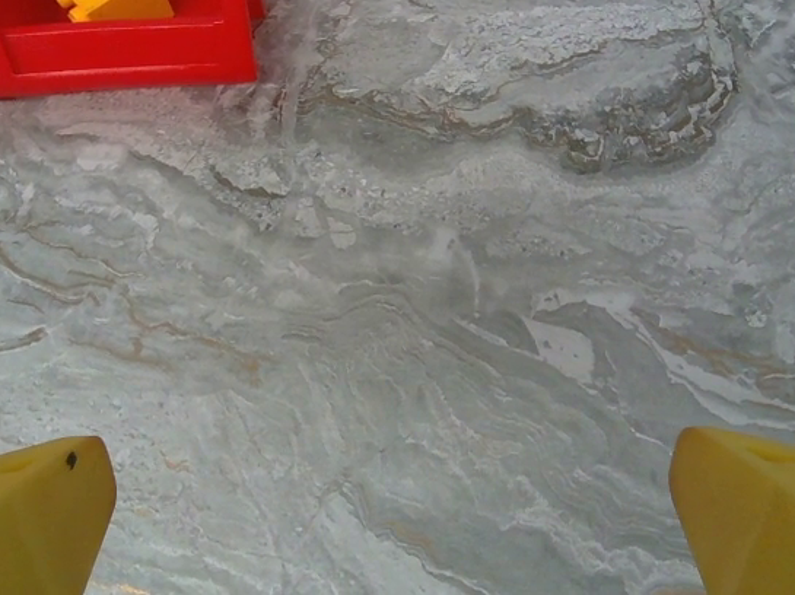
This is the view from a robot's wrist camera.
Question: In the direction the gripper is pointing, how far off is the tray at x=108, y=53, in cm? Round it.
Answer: 19 centimeters

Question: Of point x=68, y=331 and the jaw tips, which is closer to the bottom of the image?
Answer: the jaw tips

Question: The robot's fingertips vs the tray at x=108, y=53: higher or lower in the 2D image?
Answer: lower

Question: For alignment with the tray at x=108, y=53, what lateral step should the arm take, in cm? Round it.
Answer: 12 centimeters to the left

